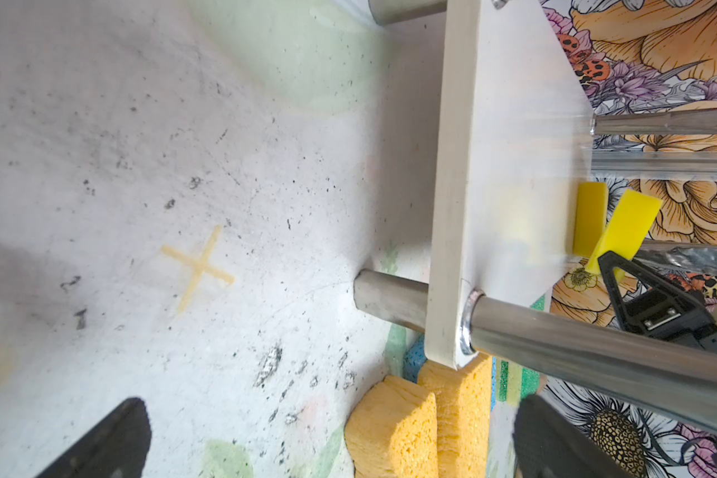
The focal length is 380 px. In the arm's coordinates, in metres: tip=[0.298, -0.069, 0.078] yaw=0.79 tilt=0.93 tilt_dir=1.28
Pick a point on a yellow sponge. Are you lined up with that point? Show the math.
Yellow sponge: at (390, 429)
Where the gripper would land if it went straight down: (186, 343)
Offset right in the image ≈ 0.104 m
Offset up in the image ≈ -0.075 m
Image right, in the arm's axes = (cos(yaw), sin(yaw)) = (cos(0.79), sin(0.79)) = (0.704, 0.710)
Image up, in the arm's axes = (-sin(yaw), cos(yaw)) = (-0.710, 0.704)
Move = offset right × image right + offset up × image up = 0.104 × (0.704, 0.710) + (-0.075) × (-0.710, 0.704) = (0.126, 0.021) m
Goal = tip + move = (0.298, -0.069) + (0.126, 0.021) = (0.424, -0.048) m
Distance to move = √(0.126² + 0.021²) = 0.128 m
Lined up (within 0.02 m)? 0.128 ≥ 0.02, so no
